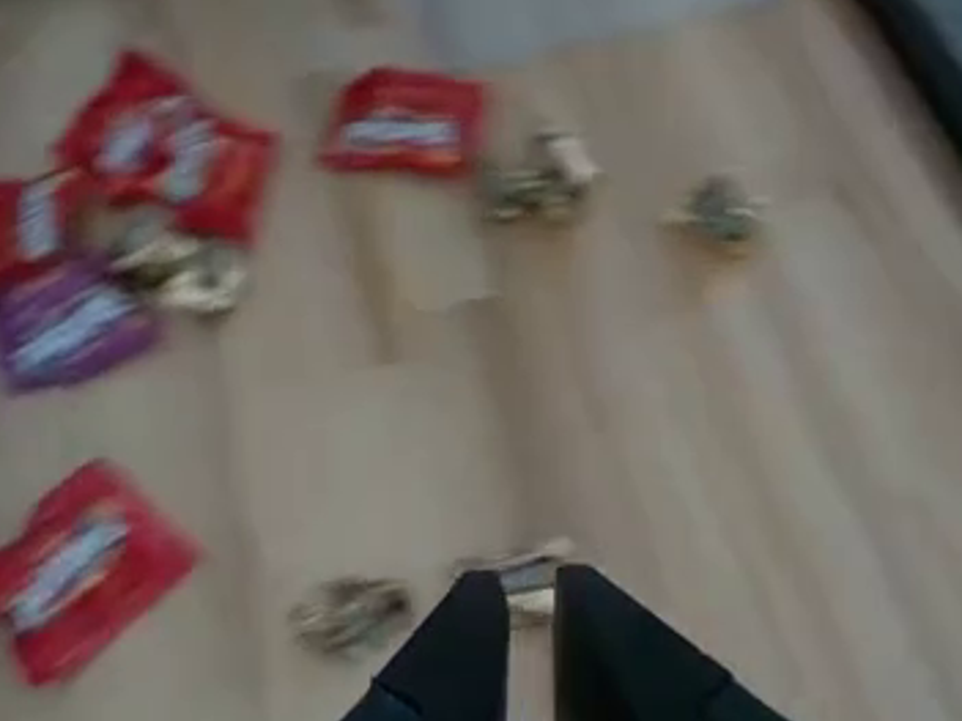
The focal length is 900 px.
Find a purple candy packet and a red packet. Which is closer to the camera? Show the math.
Purple candy packet: pixel (67, 324), depth ~ 42.4 cm
Red packet: pixel (97, 557), depth ~ 37.3 cm
Depths: 37.3 < 42.4
Closer to the camera: red packet
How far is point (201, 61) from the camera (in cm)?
51.7
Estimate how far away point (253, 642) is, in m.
0.361
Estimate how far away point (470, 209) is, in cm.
45.8
